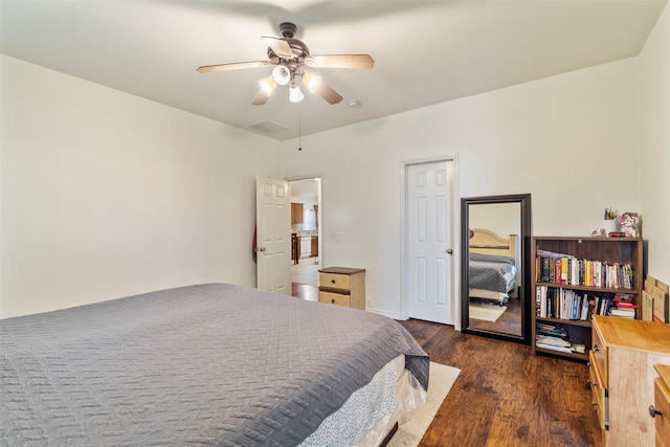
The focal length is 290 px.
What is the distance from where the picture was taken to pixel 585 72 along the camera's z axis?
2.61 metres

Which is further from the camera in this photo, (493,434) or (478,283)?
(478,283)

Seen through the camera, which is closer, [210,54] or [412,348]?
[412,348]

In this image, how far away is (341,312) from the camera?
1.74 m

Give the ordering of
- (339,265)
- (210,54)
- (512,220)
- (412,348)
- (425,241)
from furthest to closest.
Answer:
(339,265) → (425,241) → (512,220) → (210,54) → (412,348)

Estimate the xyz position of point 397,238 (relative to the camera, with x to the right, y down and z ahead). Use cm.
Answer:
(80, 19, 367)

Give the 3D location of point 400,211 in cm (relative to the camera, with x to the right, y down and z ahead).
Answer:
(83, -15, 363)

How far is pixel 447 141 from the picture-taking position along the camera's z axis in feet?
10.9

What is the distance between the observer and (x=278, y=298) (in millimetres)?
2074

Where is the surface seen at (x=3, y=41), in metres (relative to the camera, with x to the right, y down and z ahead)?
(-2.48, -1.36, 2.14)

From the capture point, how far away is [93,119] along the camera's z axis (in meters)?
2.77

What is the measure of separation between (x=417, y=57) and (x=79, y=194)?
328cm

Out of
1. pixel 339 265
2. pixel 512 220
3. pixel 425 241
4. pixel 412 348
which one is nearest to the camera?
pixel 412 348

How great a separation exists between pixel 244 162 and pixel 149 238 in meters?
1.62

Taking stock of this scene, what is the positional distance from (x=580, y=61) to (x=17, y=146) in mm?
4813

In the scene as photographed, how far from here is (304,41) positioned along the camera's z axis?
2201 mm

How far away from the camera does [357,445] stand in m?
1.25

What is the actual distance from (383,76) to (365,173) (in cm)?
141

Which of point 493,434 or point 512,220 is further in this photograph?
point 512,220

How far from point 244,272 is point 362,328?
2983 mm

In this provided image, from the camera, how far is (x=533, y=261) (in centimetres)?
266

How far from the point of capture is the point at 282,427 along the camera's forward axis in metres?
0.87

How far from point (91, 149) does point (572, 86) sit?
15.1ft
